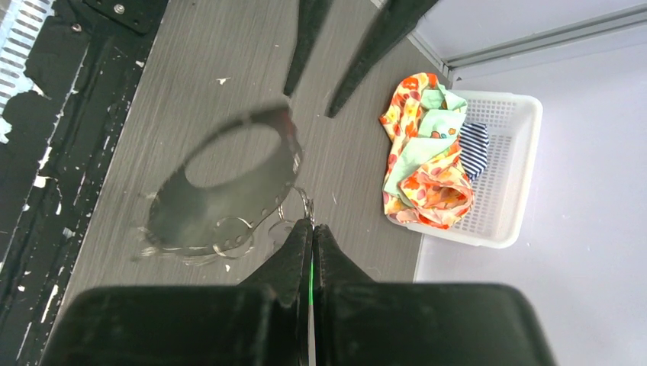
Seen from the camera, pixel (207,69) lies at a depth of 47 centimetres.
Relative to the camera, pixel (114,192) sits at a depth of 40 centimetres.
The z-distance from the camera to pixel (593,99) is 69 centimetres.
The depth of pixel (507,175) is 72 centimetres.
